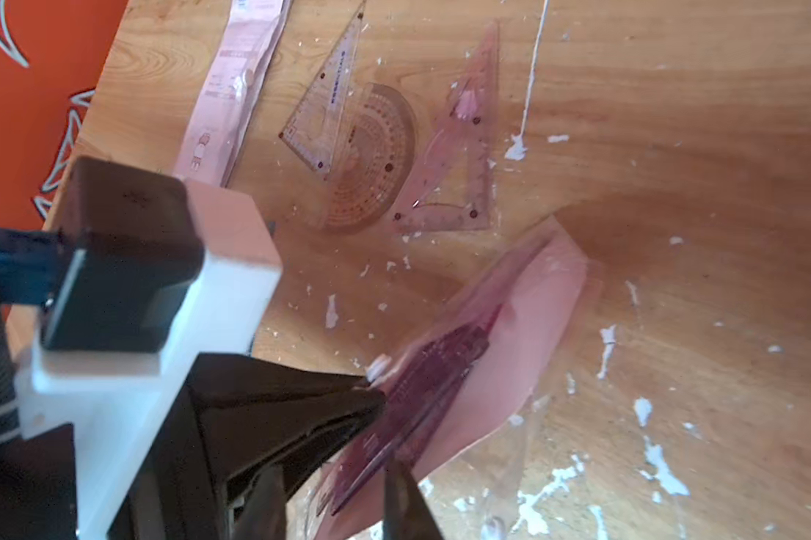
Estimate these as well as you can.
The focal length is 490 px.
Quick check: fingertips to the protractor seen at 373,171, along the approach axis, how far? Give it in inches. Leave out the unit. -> 9.1
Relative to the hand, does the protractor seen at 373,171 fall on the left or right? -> right
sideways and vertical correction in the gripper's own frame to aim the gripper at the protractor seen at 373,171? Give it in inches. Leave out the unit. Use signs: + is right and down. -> 0.9, 1.3
